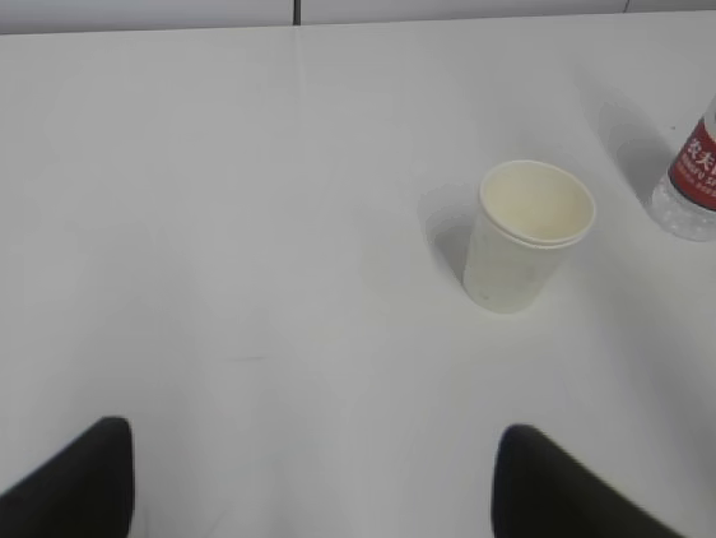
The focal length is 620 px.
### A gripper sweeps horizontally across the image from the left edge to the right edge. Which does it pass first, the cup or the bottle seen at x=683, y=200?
the cup

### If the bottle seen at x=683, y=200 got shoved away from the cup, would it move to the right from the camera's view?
yes

